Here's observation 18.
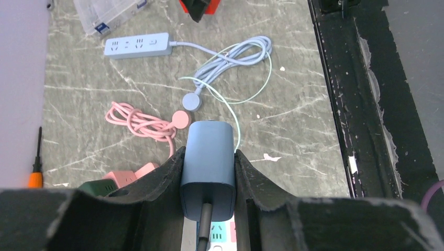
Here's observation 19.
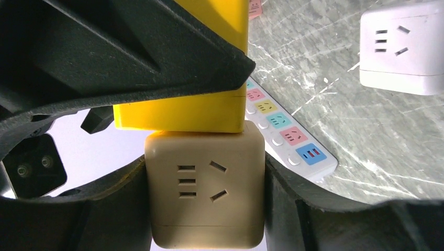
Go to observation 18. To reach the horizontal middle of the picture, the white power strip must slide right.
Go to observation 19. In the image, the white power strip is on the right.
